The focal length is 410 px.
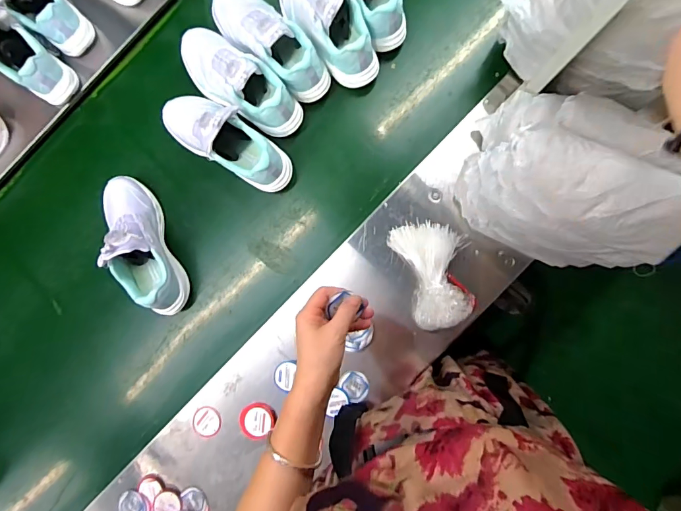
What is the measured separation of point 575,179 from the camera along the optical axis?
50.8 centimetres

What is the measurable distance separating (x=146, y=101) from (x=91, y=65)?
0.448ft

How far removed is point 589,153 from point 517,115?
0.137 meters

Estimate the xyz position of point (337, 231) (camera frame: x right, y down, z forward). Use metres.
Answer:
(-0.008, -0.044, 0.717)

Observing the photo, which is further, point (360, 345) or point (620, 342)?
point (620, 342)

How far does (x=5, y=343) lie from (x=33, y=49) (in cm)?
57.4

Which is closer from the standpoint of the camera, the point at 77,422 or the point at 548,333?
the point at 77,422

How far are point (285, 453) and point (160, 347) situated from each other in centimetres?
41.7

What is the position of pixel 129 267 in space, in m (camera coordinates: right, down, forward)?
(-0.363, 0.020, 0.681)

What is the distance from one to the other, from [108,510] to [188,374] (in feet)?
0.863

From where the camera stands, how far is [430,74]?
725 mm

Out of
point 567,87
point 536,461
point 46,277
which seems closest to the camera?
point 536,461

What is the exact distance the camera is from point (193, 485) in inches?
27.44

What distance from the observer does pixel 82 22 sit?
690 millimetres

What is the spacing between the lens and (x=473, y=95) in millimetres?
716

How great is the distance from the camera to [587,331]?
1.404 m

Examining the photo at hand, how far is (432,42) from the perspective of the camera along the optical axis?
72.3 centimetres

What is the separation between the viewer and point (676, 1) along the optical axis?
0.437m

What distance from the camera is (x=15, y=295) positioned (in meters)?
0.771

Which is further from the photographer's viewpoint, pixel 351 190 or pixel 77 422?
pixel 77 422

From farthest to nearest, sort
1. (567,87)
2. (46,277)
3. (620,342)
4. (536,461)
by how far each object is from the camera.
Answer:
(620,342) > (46,277) > (567,87) > (536,461)

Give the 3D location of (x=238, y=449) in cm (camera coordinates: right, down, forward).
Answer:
(-17.2, 31.9, 69.4)

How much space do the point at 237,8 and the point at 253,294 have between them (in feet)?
1.645
